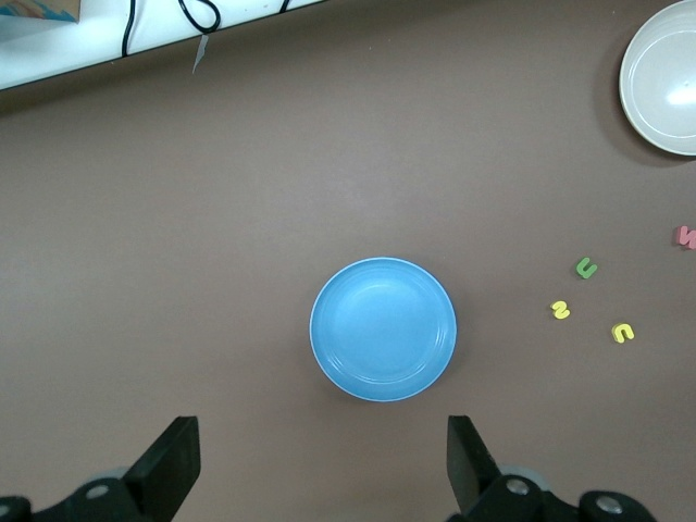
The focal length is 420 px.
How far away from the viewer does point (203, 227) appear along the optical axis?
59.6cm

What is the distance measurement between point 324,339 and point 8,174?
1.688 ft

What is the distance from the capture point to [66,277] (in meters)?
0.607

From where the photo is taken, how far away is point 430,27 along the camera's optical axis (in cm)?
57.2

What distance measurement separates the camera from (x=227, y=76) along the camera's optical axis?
0.585m

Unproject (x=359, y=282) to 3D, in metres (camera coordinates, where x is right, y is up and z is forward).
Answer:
(0.011, -0.023, 0.583)

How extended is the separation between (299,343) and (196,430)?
0.451 metres

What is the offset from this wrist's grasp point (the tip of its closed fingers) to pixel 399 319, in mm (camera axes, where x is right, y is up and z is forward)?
(77, -12, 422)

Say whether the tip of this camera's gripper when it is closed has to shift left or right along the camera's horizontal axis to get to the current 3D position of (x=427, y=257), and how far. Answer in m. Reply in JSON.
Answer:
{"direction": "right", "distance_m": 0.117}

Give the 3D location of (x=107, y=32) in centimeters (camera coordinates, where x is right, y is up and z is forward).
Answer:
(-34.3, 32.9, 58.7)

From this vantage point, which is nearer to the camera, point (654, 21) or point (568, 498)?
point (654, 21)

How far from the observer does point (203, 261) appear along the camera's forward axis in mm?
598

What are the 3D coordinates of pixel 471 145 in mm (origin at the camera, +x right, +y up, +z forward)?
(165, 166, 577)

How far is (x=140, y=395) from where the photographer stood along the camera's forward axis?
611 millimetres

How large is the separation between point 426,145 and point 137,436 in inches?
23.30

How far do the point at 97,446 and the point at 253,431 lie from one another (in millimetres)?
236

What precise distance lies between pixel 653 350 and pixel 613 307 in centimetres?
8.3

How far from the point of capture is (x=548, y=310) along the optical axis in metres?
0.584

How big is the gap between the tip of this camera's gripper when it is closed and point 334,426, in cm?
47.0

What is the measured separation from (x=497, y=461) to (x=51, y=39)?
870 mm

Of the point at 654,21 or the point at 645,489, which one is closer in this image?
the point at 654,21

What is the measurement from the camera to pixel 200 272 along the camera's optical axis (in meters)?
0.599

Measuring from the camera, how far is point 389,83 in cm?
57.7

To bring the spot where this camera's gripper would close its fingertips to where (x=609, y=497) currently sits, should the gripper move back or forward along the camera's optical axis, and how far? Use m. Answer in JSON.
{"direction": "back", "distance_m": 0.067}
